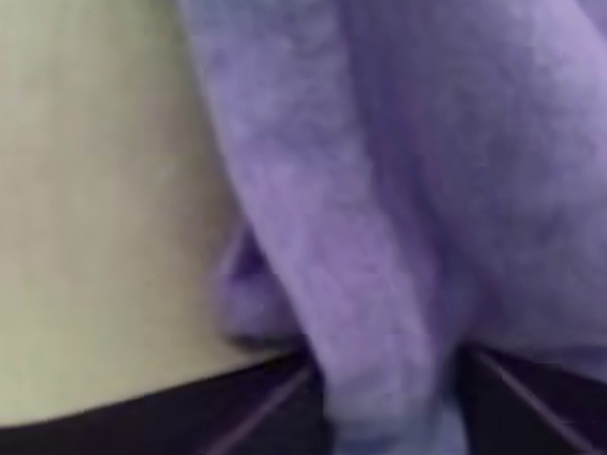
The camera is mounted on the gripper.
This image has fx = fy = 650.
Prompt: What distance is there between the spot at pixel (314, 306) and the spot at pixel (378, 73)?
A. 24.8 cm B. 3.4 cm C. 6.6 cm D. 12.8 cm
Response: B

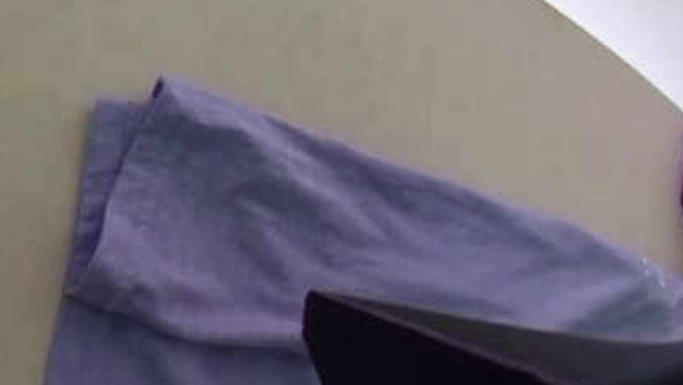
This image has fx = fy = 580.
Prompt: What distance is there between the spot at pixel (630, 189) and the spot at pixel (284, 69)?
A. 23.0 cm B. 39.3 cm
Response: B

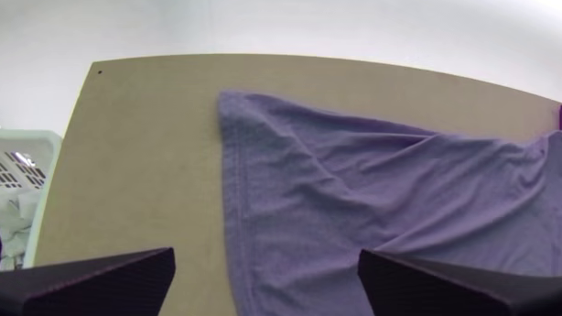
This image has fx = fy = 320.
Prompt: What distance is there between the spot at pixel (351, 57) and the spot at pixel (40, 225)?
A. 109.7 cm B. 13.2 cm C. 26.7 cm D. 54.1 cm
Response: D

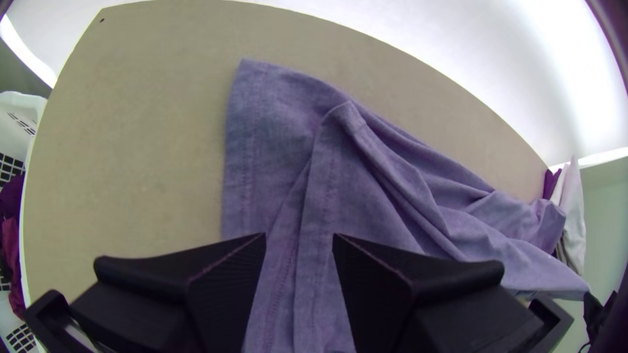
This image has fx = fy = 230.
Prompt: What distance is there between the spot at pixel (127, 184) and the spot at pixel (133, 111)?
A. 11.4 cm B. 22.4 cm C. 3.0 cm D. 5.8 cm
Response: D

